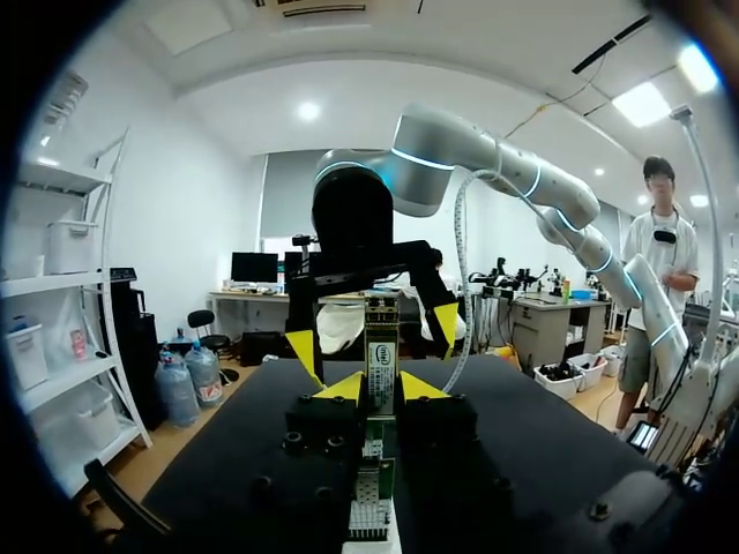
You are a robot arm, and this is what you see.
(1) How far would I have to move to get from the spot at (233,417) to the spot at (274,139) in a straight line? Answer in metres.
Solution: 3.057 metres.
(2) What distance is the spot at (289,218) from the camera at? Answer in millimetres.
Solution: 2944 millimetres.
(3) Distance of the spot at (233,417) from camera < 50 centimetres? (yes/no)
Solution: Yes.
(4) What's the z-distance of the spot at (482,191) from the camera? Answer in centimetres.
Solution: 296.2 centimetres.
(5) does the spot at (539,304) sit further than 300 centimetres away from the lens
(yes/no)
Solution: No.
